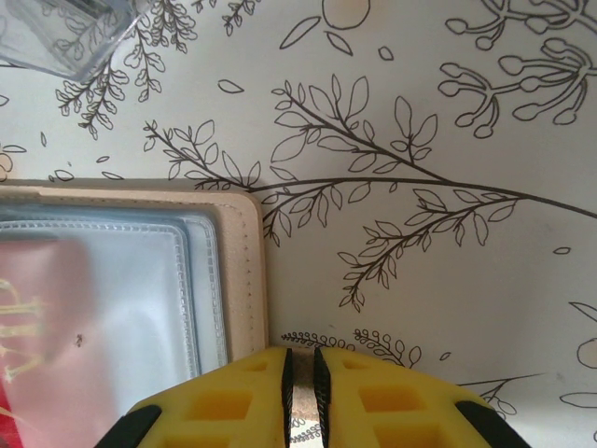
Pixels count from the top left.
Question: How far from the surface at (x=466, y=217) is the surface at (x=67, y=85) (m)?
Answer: 0.09 m.

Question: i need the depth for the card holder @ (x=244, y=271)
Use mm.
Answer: 87 mm.

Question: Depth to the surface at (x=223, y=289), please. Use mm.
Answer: 88 mm.

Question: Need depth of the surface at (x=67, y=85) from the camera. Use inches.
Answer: 3 in.

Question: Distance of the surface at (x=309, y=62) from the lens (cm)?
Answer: 7 cm.

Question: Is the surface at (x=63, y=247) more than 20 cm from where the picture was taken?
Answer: No.

